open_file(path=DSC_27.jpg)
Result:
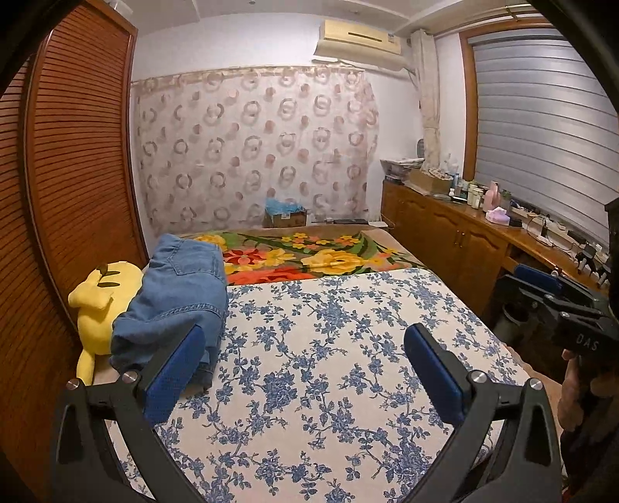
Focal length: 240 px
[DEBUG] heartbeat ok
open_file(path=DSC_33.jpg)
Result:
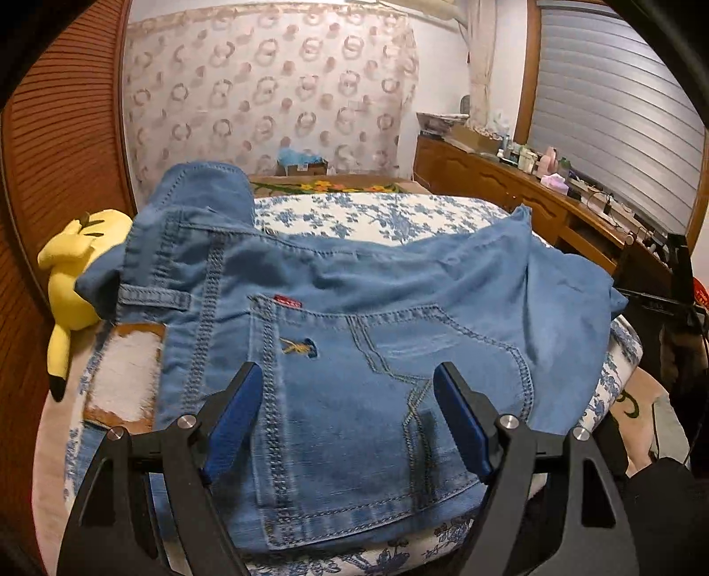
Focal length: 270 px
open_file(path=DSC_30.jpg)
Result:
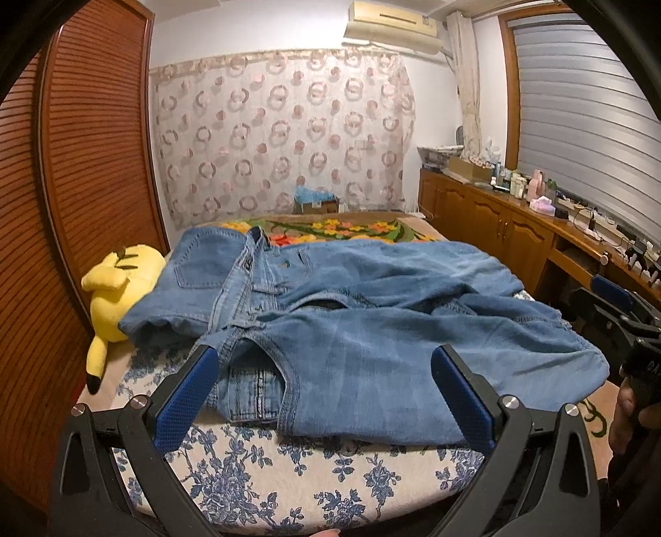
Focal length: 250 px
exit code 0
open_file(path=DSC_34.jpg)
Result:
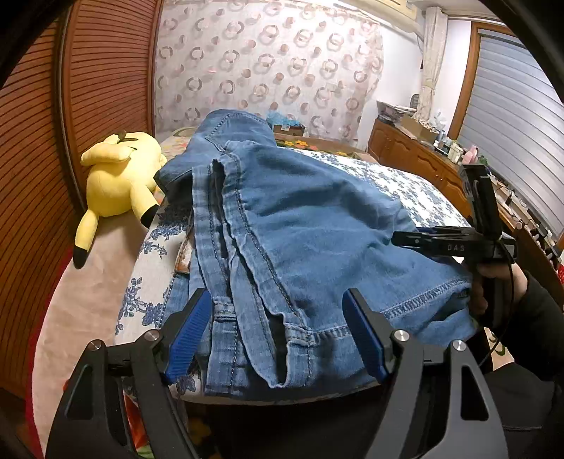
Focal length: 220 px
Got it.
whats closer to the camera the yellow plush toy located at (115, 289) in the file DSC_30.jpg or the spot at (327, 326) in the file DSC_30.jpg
spot at (327, 326) in the file DSC_30.jpg
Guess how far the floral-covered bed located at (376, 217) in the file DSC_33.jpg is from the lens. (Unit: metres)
0.37
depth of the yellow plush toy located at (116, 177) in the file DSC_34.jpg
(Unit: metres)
0.42
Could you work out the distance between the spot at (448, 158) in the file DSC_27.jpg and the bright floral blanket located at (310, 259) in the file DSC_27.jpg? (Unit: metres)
1.59
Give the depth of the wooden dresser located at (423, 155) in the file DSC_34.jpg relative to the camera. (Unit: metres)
1.37
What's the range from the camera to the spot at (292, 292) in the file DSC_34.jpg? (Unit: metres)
0.13
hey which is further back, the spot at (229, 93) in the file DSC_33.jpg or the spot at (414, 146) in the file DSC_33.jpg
spot at (414, 146) in the file DSC_33.jpg
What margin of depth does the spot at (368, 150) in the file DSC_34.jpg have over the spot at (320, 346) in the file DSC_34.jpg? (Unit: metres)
2.02
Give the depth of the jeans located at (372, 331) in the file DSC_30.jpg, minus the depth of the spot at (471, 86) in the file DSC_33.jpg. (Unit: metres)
-1.23
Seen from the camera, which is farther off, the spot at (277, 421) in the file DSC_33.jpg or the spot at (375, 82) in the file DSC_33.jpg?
spot at (375, 82) in the file DSC_33.jpg
